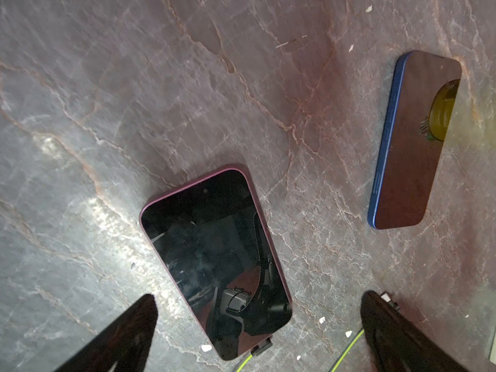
Query: teleop here, will the maroon phone fit between the pads at 1.2 inches open?
Result: no
Query: For this image, determine the depth of the maroon phone.
Result: roughly 6 inches
